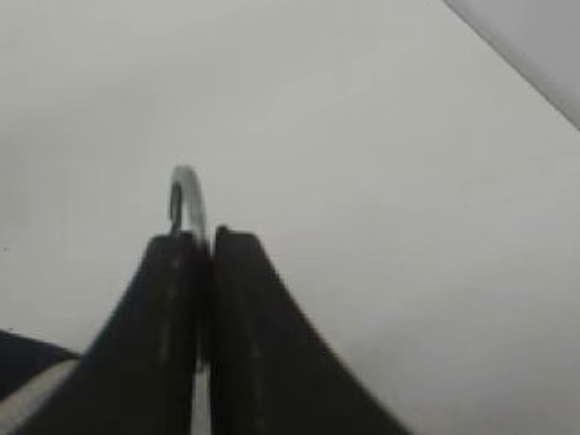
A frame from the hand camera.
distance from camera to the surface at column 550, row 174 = 0.385 metres.
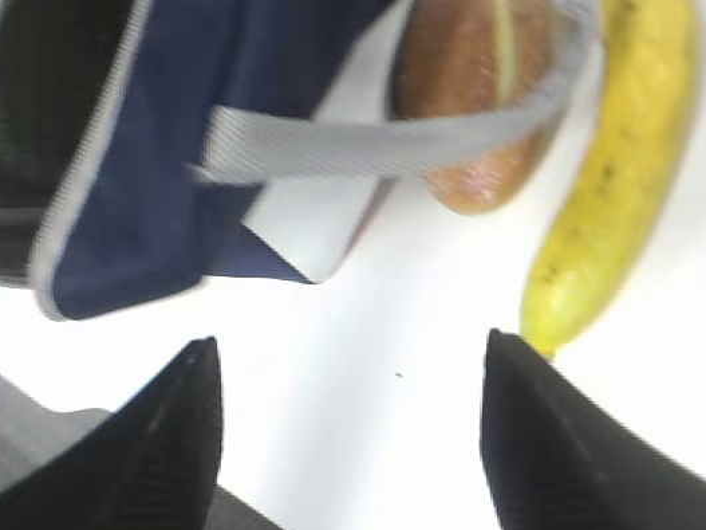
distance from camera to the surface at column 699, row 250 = 0.265 metres.
